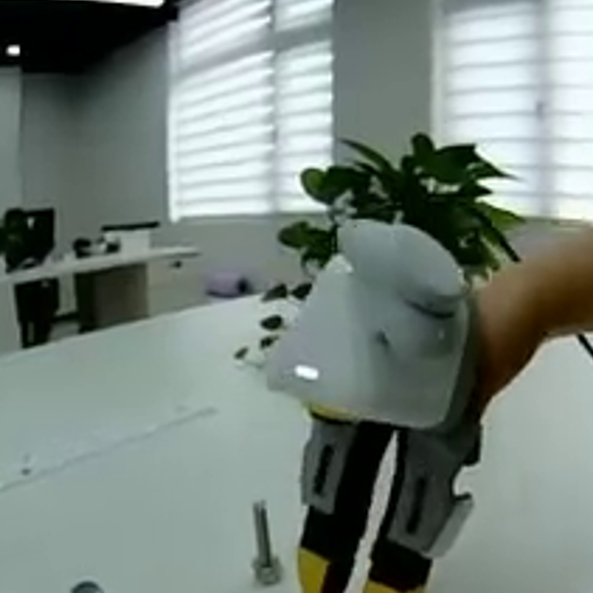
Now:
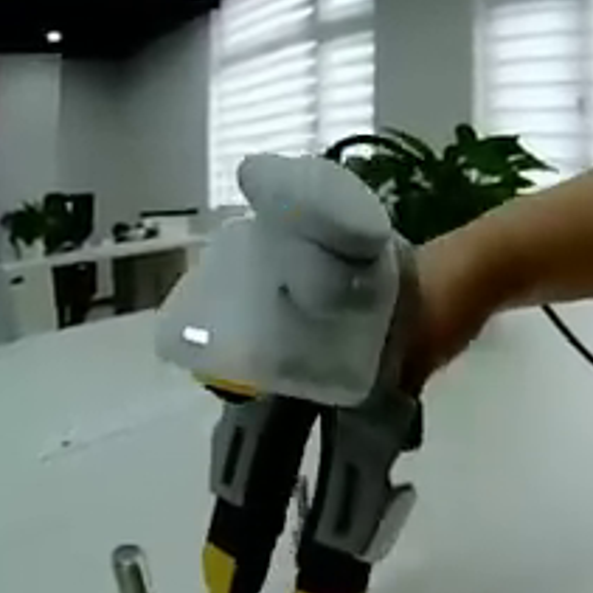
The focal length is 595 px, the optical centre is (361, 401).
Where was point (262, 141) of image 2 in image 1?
[220, 152]
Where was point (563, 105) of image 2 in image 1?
[522, 110]
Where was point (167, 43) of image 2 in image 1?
[124, 55]
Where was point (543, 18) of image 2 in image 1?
[502, 23]
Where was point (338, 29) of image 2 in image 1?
[296, 38]
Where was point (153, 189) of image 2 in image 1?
[113, 203]
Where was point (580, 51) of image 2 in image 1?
[539, 56]
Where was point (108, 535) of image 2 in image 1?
[73, 567]
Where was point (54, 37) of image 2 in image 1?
[14, 51]
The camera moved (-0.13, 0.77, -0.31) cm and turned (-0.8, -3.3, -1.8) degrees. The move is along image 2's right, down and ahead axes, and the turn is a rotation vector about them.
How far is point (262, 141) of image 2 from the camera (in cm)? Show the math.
Same point in image 1: (220, 152)
Lens distortion: too large to triangulate
Estimated depth ≈ 373.7 cm
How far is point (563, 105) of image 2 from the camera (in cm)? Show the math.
Same point in image 1: (522, 110)
Lens distortion: too large to triangulate
Estimated depth ≈ 229.3 cm
